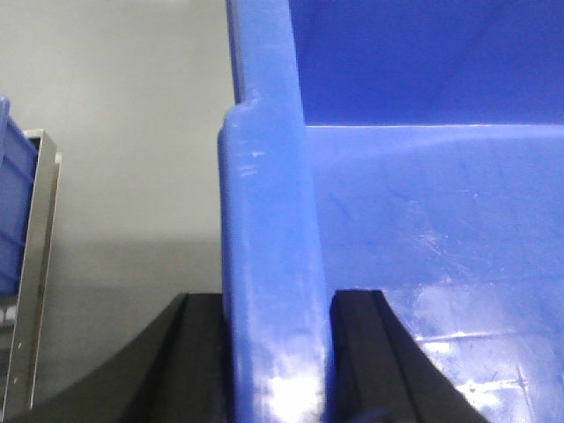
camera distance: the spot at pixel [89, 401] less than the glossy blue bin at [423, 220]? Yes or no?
Yes
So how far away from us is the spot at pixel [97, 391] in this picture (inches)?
3 inches
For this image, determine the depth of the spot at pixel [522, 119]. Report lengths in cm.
34 centimetres
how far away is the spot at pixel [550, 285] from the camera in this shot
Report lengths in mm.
313 millimetres
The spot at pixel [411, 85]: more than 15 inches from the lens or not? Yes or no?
No
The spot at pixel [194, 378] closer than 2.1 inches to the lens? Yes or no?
No
